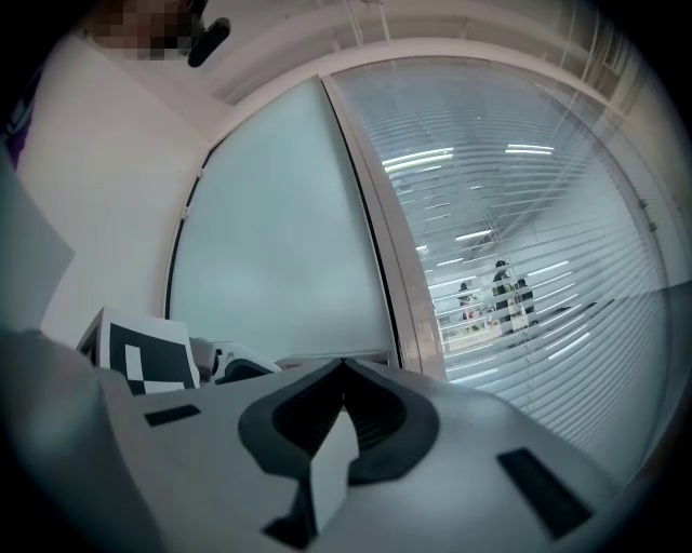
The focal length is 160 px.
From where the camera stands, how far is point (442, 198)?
9.63 inches

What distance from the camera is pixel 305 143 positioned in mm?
422

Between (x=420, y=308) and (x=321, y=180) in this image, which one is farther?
(x=321, y=180)

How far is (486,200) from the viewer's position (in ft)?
0.72

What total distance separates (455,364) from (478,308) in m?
0.09

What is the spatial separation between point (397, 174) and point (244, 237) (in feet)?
1.35

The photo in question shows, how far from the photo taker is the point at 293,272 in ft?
1.06

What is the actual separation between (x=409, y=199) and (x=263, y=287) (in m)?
0.35

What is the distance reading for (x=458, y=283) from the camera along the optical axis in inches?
8.43

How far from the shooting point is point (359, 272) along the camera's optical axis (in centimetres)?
28.1

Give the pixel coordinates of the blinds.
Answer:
(519,215)

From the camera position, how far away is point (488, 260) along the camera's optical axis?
0.20 metres

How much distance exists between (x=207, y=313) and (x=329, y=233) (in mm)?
445

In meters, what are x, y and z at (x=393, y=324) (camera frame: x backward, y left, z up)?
(-0.232, -0.070, -0.067)

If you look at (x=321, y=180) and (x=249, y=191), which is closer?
(x=321, y=180)

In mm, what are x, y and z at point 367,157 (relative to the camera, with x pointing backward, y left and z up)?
(-298, -45, 262)

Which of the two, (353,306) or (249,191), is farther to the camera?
(249,191)

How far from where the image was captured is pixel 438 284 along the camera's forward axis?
0.732 ft
